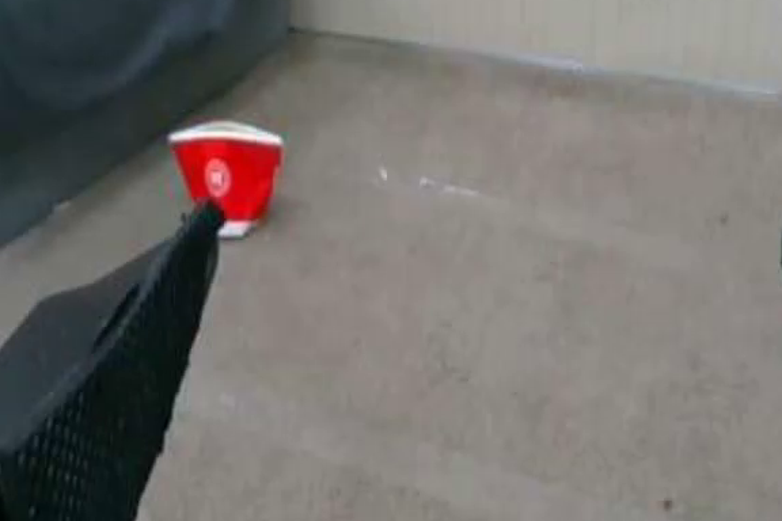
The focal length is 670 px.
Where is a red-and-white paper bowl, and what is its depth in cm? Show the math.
Position in the image: (227, 174)
Endpoints: (187, 191), (282, 155)
Apparent size = sqrt((282 - 187)^2 + (191 - 155)^2) = 102 px
Physical size ≈ 13.7 cm
Distance = focal length * physical size / apparent size = 670 * 13.7 / 102 = 90.0 cm
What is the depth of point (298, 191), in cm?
97.2
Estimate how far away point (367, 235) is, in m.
0.895
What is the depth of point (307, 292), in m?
0.810
